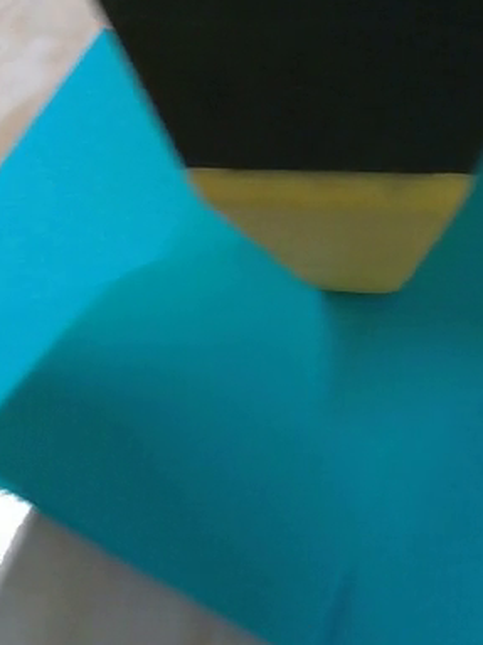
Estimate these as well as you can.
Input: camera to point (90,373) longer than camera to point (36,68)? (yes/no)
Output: no
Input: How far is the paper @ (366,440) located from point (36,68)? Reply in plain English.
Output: The segment joining the paper @ (366,440) and point (36,68) has a length of 11.5 centimetres.
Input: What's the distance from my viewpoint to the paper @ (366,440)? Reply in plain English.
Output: The depth at the paper @ (366,440) is 10.5 centimetres.
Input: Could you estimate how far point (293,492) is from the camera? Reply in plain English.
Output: Point (293,492) has a depth from the camera of 10.3 centimetres.
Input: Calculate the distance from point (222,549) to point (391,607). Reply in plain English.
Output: Going straight from point (222,549) to point (391,607) covers 2.4 centimetres.
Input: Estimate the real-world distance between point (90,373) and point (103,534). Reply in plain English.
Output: Measured in 3D, the distance from point (90,373) to point (103,534) is 2.7 centimetres.
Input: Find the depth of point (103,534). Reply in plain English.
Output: Relative to the camera, point (103,534) sits at a depth of 10.5 centimetres.
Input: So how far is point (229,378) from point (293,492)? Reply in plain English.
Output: The Euclidean distance from point (229,378) to point (293,492) measures 2.1 centimetres.
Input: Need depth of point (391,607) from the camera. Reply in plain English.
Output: The depth of point (391,607) is 9.5 centimetres.
